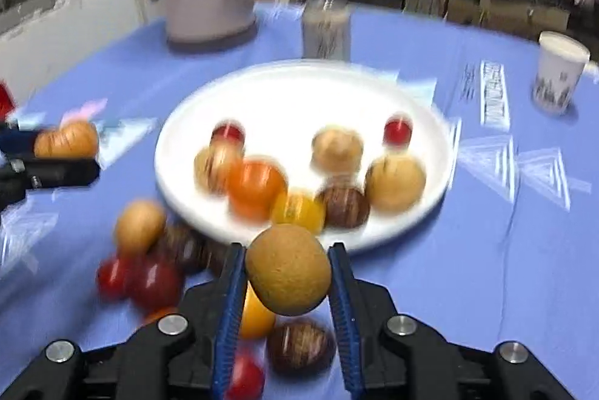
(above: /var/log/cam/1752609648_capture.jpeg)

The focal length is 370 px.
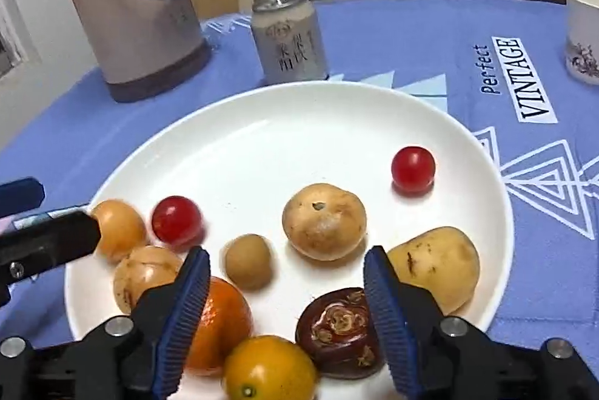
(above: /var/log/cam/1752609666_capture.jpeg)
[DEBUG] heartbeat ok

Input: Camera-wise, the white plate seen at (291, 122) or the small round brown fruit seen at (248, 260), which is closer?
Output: the small round brown fruit
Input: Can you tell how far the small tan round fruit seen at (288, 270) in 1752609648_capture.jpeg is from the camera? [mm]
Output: 105 mm
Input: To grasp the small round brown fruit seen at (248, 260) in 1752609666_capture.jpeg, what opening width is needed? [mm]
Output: 27 mm
